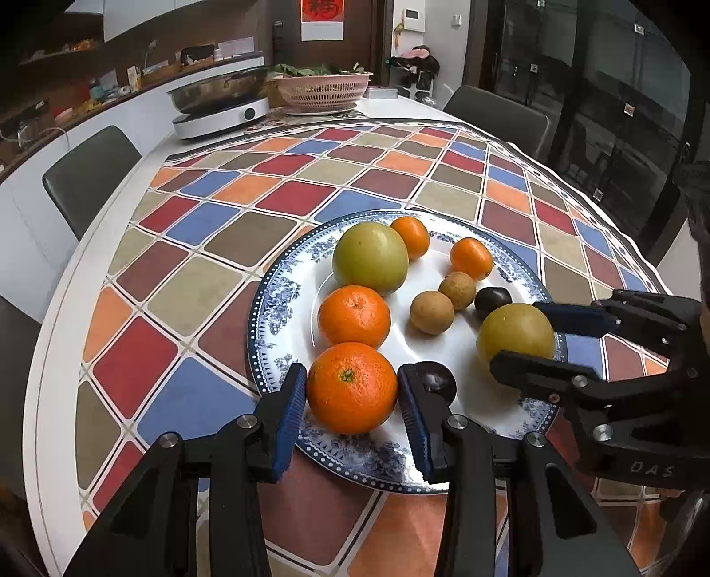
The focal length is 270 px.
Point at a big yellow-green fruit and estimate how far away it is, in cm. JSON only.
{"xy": [371, 257], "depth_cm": 15.7}
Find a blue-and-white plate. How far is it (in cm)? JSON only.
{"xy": [282, 335], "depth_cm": 15.9}
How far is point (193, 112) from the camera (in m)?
0.43
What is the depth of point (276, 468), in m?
0.06
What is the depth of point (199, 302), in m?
0.19
